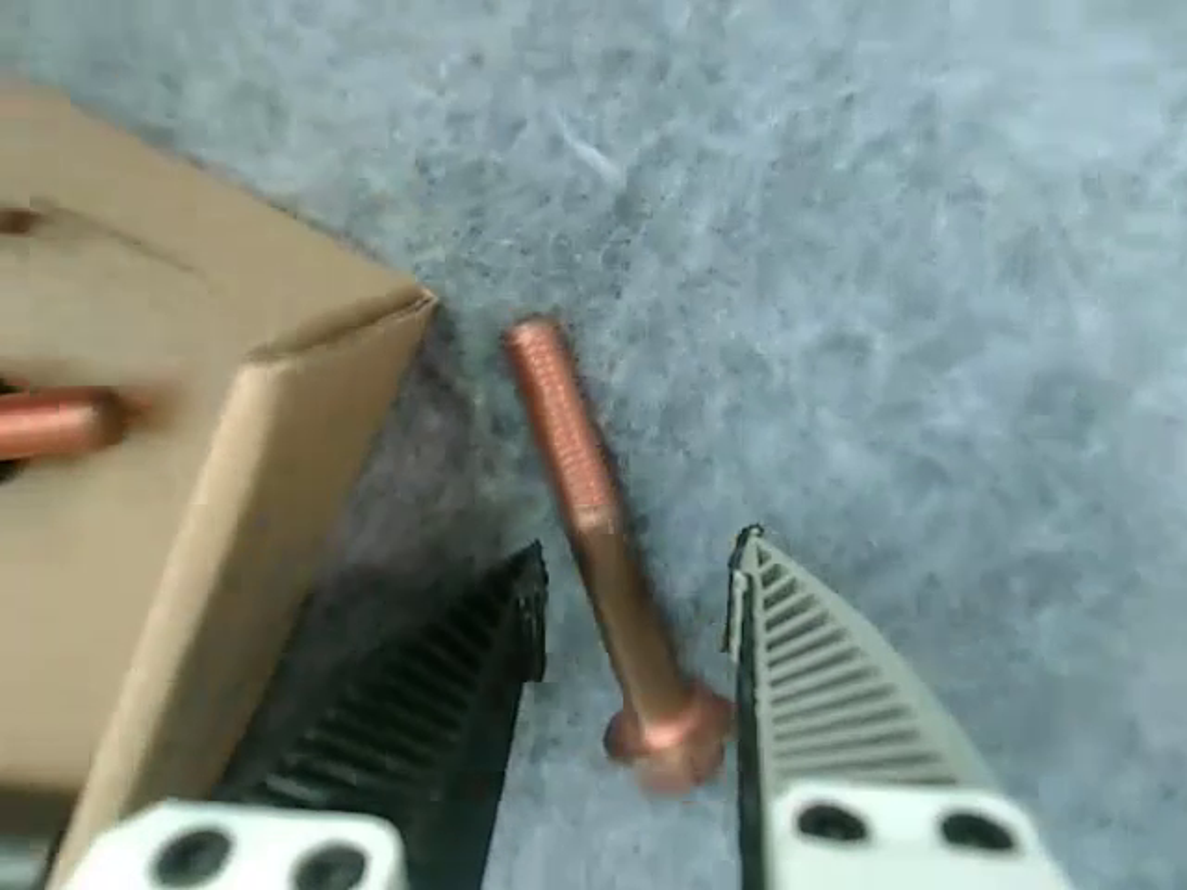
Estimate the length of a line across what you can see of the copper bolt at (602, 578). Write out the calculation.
True span ≈ 7.5 cm
Edge pixels: (523, 404), (695, 784)
Span in the image = √((695 - 523)² + (784 - 404)²) = 417 px
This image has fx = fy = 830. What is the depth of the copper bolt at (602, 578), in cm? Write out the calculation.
Depth = focal length × true span / span in the image = 830 × 7.5 / 417 = 14.9 cm
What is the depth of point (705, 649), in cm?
15.7
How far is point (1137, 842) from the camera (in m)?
0.158
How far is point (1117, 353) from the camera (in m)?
0.139
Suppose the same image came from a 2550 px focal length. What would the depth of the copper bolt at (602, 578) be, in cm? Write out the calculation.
Depth = focal length × true span / span in the image = 2550 × 7.5 / 417 = 45.9 cm
